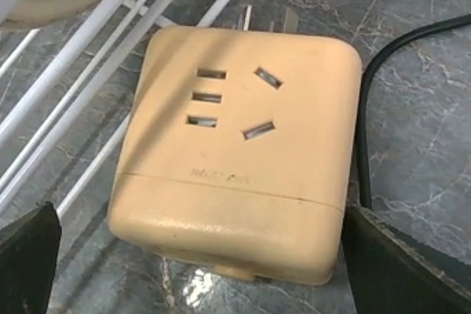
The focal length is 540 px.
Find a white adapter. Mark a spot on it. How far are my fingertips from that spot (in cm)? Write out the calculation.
Where the fingertips would meet: pixel (201, 222), depth ≈ 14.9 cm
White adapter: pixel (230, 186), depth ≈ 12.5 cm
Ahead = object depth - fingertip depth = 12.5 - 14.9 = -2.4 cm
Right of the fingertips ≈ 0.7 cm
Down from the fingertips ≈ -1.2 cm
Distance = sqrt(ahead^2 + right^2 + down^2) = sqrt((-2.4)^2 + 0.7^2 + (-1.2)^2) = 2.8 cm
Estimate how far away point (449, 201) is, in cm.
16.8
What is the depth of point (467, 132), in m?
0.17
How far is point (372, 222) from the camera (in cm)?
12.9
